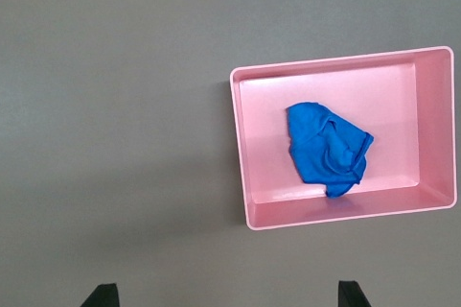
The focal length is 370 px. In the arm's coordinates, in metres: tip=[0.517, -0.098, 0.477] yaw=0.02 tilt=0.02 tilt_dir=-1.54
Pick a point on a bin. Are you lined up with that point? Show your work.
Bin: pixel (242, 153)
Going straight down, the gripper lands at: (244, 153)
Error right in the image ≈ -0.002 m
Error up in the image ≈ 0.001 m
Image right, in the arm's axes = (cos(yaw), sin(yaw)) = (cos(0.02), sin(0.02)) = (1.000, 0.020)
Image up, in the arm's axes = (-sin(yaw), cos(yaw)) = (-0.020, 1.000)
Move = error right · image right + error up · image up = -0.002 · (1.000, 0.020) + 0.001 · (-0.020, 1.000) = (-0.002, 0.001) m
Goal = tip + move = (0.517, -0.098) + (-0.002, 0.001) = (0.515, -0.097) m
Distance to move = √((-0.002)² + 0.001²) = 0.002 m
Lined up (within 0.02 m)? 0.002 < 0.02, so yes
